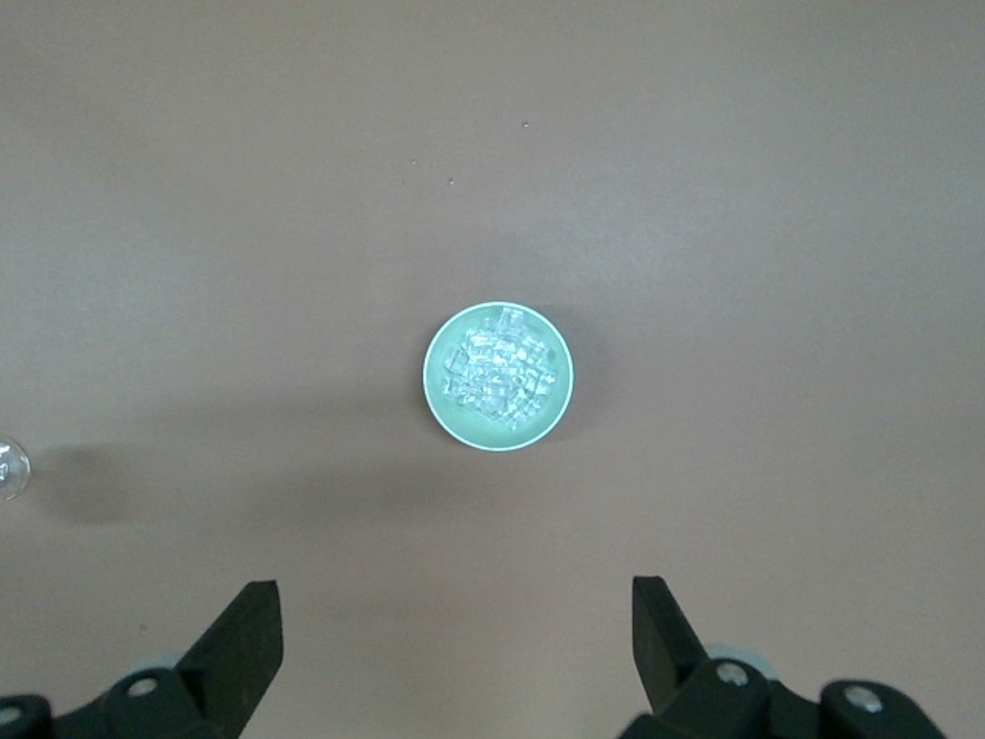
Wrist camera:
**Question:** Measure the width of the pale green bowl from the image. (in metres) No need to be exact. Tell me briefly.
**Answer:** Measured across, the pale green bowl comes to 0.14 m.

